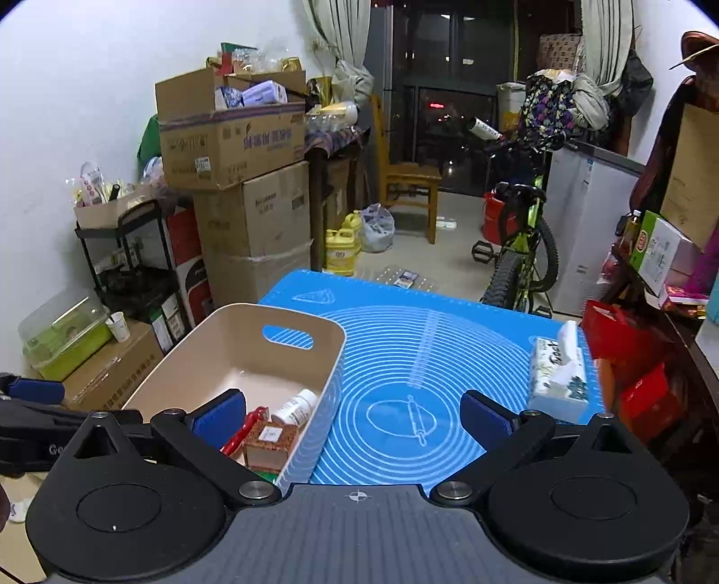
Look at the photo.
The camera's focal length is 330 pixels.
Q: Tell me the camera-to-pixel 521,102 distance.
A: Approx. 1.8m.
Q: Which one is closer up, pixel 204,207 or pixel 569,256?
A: Pixel 204,207.
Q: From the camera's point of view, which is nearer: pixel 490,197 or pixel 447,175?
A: Pixel 490,197.
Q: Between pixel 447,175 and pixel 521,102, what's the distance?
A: Approx. 1.2m.
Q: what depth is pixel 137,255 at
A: Approx. 1.1m.
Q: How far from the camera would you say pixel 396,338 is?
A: Approx. 0.6m.
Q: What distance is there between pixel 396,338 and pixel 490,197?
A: Approx. 1.9m.
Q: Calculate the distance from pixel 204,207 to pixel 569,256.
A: Approx. 1.5m.
